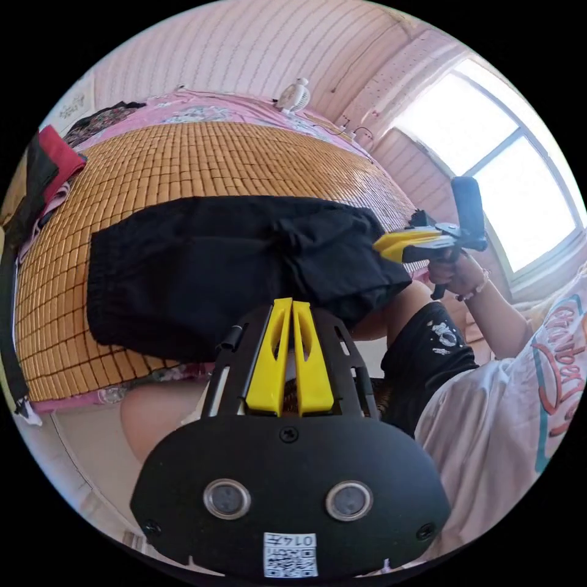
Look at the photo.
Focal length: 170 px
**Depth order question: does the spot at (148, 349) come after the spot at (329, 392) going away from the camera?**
yes

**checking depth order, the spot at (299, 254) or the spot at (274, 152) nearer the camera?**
I'd say the spot at (299, 254).

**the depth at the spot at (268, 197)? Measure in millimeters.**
The spot at (268, 197) sits about 316 mm away.

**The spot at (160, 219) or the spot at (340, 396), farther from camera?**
The spot at (160, 219), by depth.

